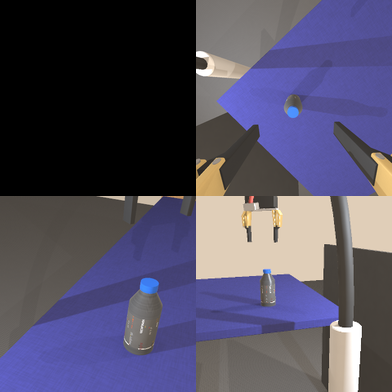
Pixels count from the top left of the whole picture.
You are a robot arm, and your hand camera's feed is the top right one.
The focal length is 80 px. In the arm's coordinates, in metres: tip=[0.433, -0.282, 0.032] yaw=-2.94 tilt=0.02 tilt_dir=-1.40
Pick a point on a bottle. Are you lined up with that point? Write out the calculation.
Bottle: at (293, 103)
Spot straight below the gripper: (295, 105)
Error right in the image ≈ -0.005 m
Error up in the image ≈ 0.005 m
Image right, in the arm's axes = (cos(yaw), sin(yaw)) = (cos(-2.94), sin(-2.94)) = (-0.980, -0.200)
Image up, in the arm's axes = (-sin(yaw), cos(yaw)) = (0.200, -0.980)
Move = error right × image right + error up × image up = -0.005 × (-0.980, -0.200) + 0.005 × (0.200, -0.980) = (0.006, -0.004) m
New position = tip + move = (0.433, -0.282) + (0.006, -0.004) = (0.439, -0.286) m
Distance to move = √(0.006² + (-0.004)²) = 0.007 m
Lined up (within 0.02 m)? 0.007 < 0.02, so yes
